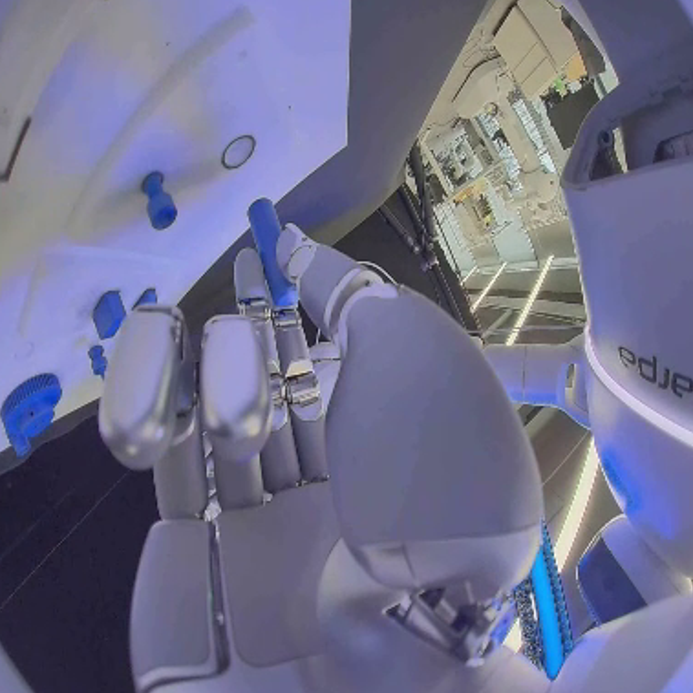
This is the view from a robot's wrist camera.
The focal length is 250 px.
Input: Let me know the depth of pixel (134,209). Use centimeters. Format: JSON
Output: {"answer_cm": 8.7}
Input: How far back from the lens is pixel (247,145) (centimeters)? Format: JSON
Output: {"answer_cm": 11.8}
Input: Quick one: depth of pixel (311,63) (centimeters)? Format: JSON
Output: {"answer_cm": 9.6}
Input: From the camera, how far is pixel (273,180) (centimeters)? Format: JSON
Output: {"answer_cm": 17.4}
